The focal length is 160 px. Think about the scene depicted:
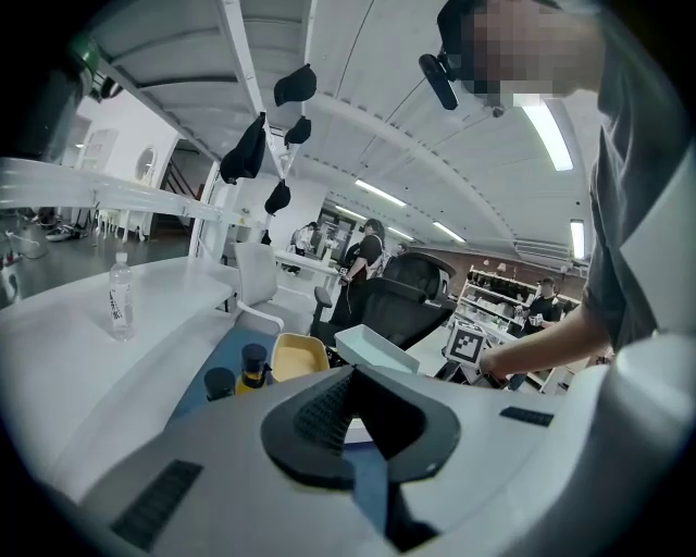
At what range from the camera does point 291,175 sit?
4033mm

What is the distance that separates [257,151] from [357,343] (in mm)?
717

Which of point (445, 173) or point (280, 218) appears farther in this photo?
point (280, 218)

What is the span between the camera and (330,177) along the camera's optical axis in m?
3.727

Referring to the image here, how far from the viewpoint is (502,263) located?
3.182 meters

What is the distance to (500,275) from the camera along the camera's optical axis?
10.465 ft

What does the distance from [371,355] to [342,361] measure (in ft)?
0.267

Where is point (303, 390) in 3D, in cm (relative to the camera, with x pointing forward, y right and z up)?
(7.1, -2.3, -5.4)

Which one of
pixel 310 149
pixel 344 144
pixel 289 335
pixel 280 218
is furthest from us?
pixel 280 218

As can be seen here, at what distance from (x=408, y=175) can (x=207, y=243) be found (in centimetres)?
333.1

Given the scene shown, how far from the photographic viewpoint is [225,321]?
1151 millimetres

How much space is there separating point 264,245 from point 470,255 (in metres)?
4.965

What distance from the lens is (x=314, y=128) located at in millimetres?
2180

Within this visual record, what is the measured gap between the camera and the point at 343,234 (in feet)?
15.157

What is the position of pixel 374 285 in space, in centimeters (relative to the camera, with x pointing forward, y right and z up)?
(54.0, 7.9, -1.8)

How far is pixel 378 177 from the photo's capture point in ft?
10.670

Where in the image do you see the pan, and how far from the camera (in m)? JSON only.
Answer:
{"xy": [375, 350], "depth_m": 0.440}

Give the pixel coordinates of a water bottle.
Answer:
(121, 311)

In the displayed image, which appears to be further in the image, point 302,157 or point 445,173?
point 302,157
